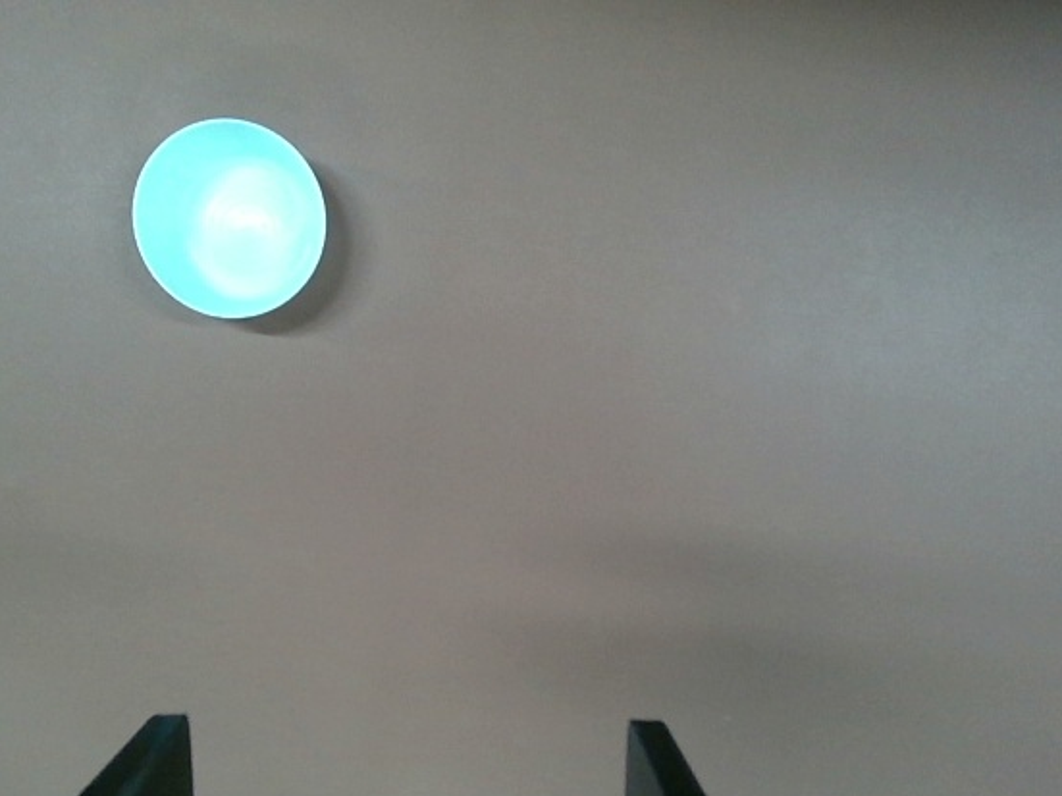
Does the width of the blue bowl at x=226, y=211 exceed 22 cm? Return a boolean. false
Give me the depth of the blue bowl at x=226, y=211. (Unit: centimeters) approximately 49.6 cm
